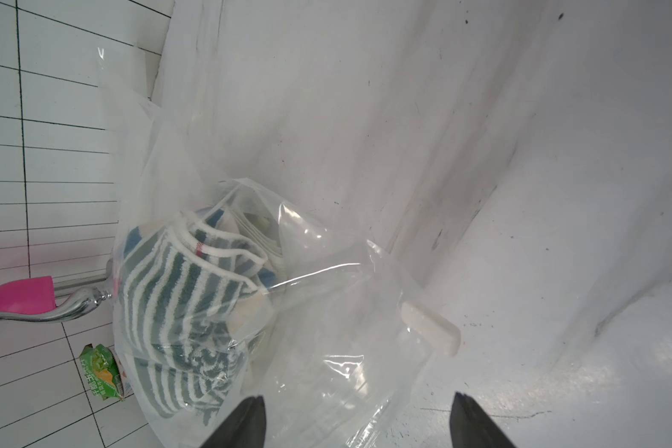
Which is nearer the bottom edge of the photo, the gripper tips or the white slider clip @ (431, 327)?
the gripper tips
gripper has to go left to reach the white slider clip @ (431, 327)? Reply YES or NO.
NO
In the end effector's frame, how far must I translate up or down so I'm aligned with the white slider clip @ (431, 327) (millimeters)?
down: 69
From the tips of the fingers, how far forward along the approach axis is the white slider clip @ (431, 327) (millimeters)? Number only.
120
